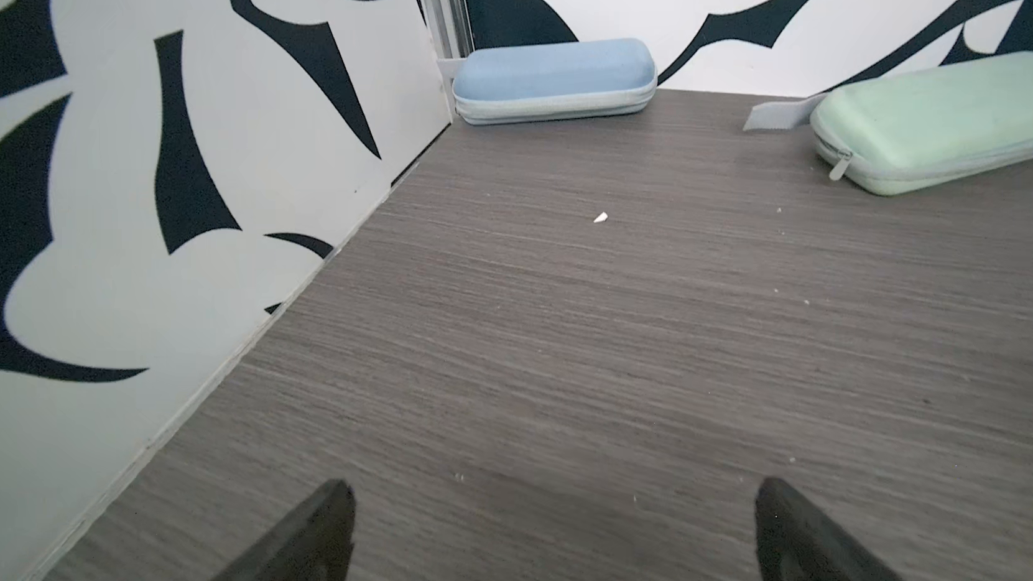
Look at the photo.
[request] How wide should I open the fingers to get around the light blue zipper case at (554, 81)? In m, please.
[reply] around 0.071m
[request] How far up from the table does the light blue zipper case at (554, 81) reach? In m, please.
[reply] around 0.049m
